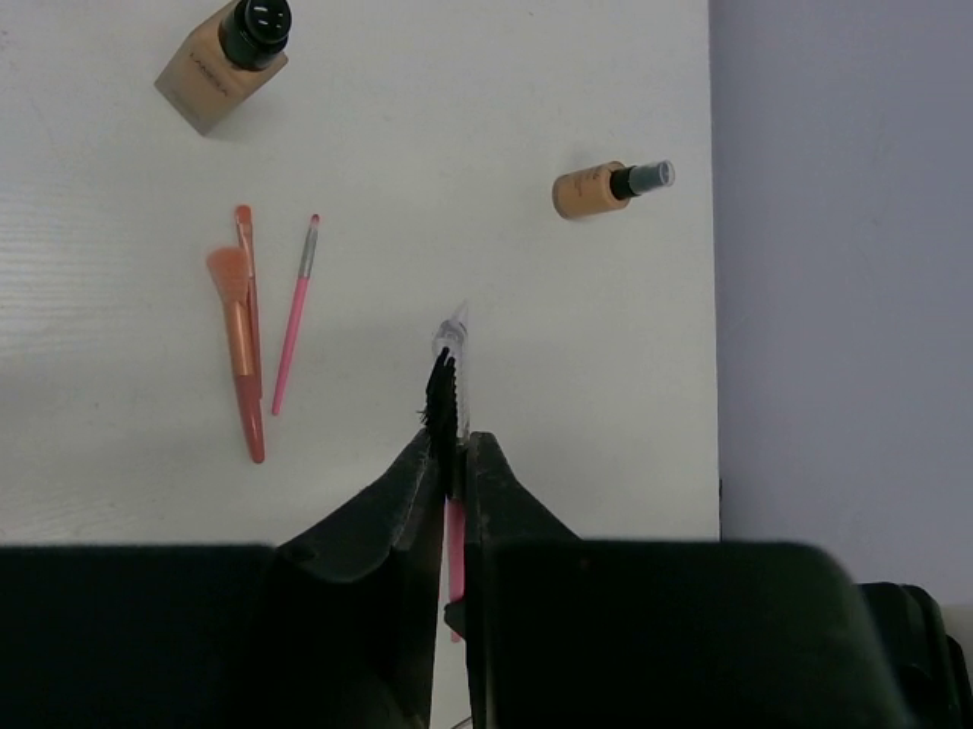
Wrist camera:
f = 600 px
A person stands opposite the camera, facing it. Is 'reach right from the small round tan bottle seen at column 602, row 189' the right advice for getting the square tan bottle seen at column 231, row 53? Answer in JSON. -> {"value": "yes"}
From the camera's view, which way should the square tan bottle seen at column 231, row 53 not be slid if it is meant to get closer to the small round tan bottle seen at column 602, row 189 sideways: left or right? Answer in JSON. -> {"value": "left"}
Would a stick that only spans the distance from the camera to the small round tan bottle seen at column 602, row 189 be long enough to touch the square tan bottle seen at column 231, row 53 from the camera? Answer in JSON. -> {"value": "yes"}
